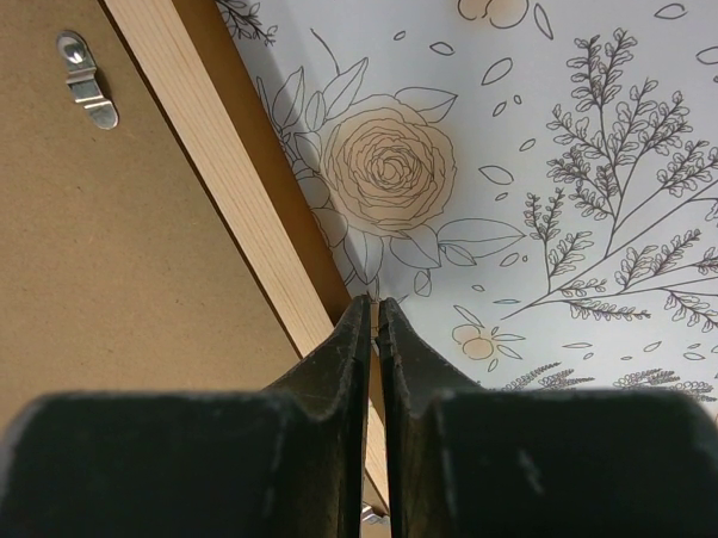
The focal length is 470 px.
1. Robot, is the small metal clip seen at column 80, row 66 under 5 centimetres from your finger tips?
No
